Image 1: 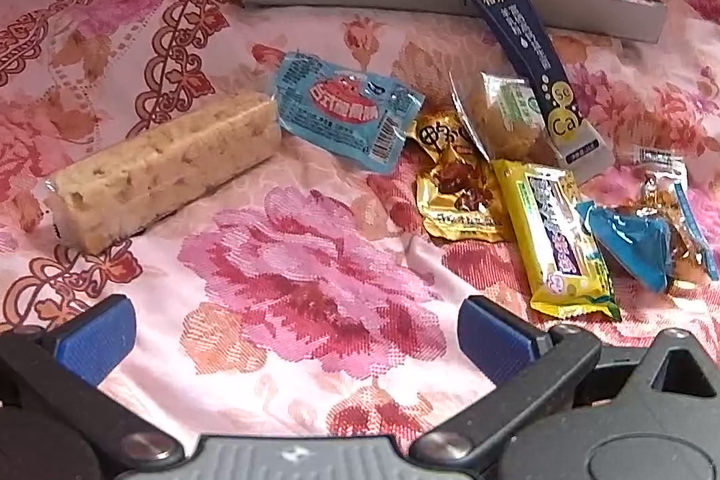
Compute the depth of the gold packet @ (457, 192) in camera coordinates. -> It's about 27.6 centimetres away.
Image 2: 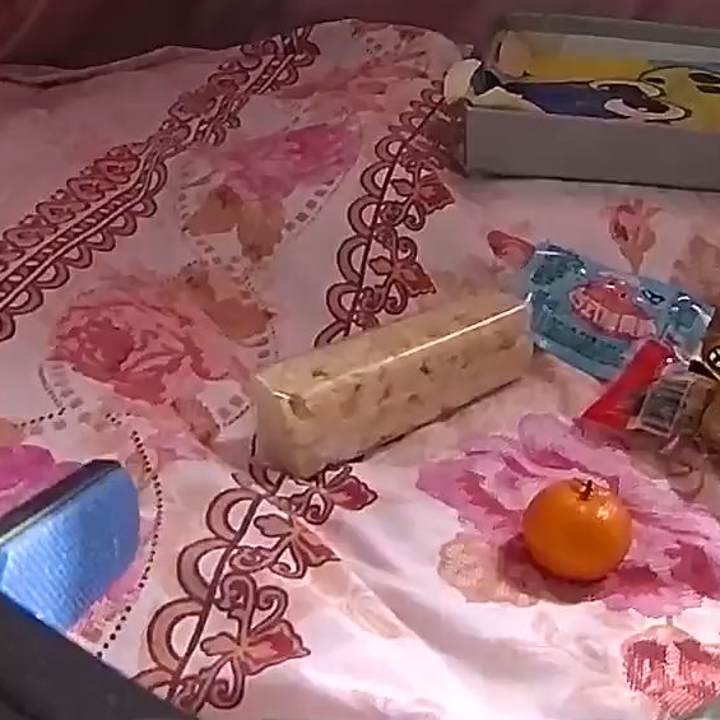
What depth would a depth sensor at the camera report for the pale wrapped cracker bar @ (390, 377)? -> Maybe 35.5 centimetres.
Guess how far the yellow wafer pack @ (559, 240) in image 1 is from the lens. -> 23.6 centimetres, roughly.
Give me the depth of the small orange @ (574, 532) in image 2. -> Roughly 29.8 centimetres.
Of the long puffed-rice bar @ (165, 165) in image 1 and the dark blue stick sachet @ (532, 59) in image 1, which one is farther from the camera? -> It's the dark blue stick sachet.
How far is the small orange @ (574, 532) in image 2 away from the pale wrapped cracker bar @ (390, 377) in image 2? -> It comes to 9.5 centimetres.
